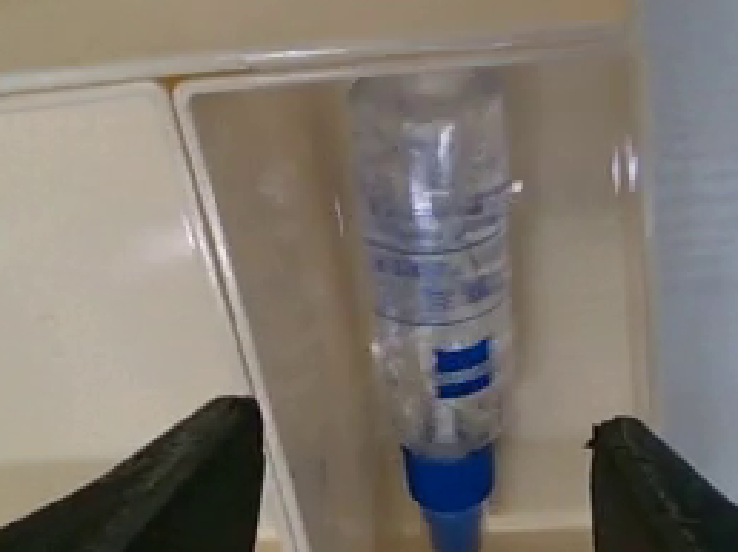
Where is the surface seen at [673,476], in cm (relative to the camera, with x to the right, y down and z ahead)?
(3.1, 2.0, 11.2)

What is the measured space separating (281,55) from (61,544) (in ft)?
0.320

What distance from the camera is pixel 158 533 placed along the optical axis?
0.332ft

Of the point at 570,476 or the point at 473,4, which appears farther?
the point at 570,476

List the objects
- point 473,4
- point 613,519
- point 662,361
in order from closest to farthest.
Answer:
point 613,519, point 473,4, point 662,361

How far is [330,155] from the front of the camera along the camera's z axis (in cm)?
25.4

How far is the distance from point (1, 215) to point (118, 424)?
6.5 centimetres

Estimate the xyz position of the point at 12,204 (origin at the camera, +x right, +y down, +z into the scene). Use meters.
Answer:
(-0.085, -0.017, 0.277)

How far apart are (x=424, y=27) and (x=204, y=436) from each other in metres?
0.132

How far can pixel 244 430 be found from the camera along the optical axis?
0.138 meters

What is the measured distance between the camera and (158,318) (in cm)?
28.9

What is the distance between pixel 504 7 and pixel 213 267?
8.3 cm

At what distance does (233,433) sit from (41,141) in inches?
6.15

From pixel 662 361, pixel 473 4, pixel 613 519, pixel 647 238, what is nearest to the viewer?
pixel 613 519

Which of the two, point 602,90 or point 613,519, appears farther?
point 602,90

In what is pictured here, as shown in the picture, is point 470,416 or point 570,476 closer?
point 470,416

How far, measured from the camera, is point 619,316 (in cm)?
26.9

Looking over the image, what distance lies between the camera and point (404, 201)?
23.7cm

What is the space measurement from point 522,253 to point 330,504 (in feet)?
0.240

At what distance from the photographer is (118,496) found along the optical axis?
0.353 ft

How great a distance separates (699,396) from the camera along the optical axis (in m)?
0.280

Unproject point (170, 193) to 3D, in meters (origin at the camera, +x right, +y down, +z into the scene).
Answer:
(-0.046, -0.019, 0.270)

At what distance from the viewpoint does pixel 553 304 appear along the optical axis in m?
0.269
